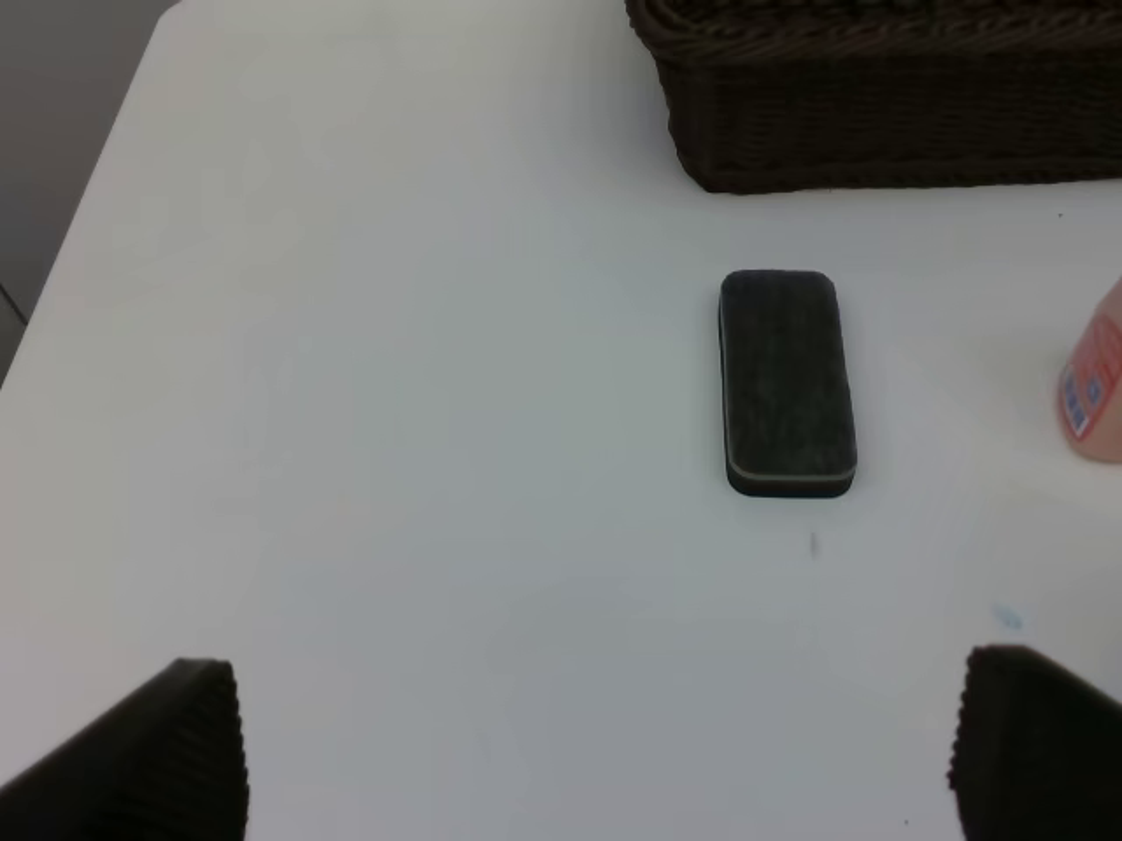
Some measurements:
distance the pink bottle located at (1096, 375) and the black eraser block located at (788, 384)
Approximately 0.114 m
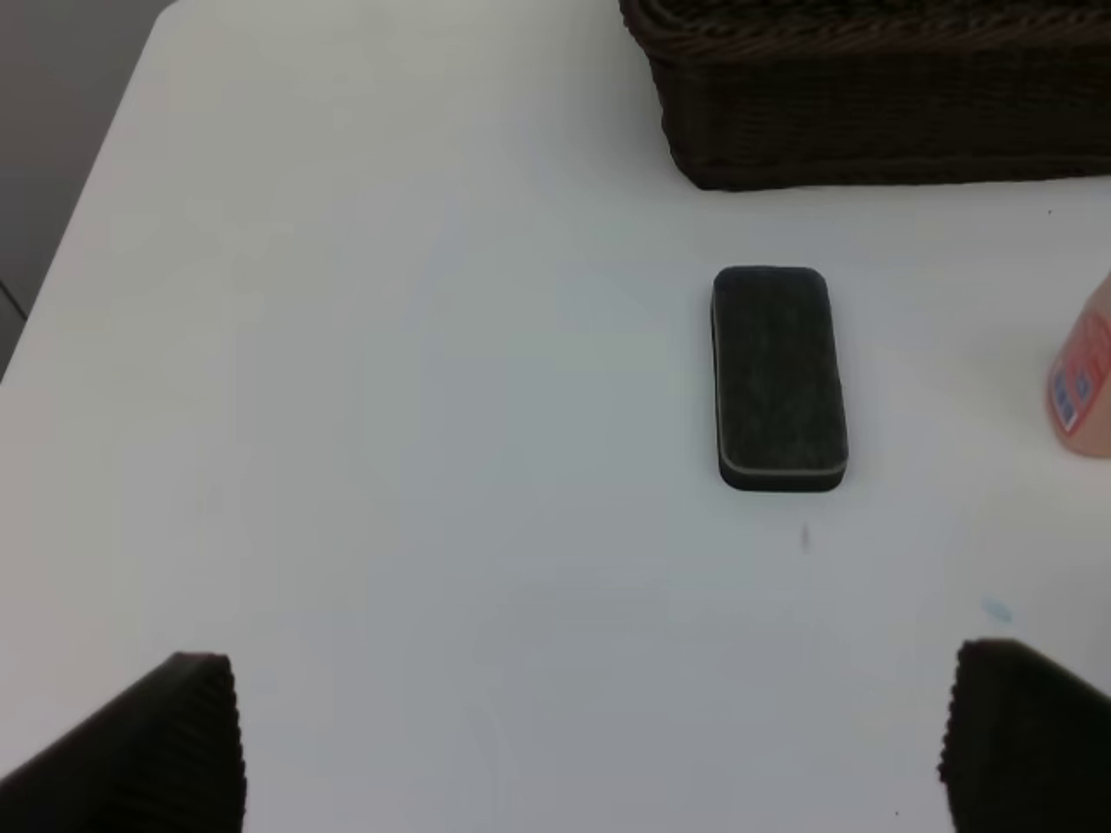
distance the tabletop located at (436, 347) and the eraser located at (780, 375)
Approximately 0.152 m
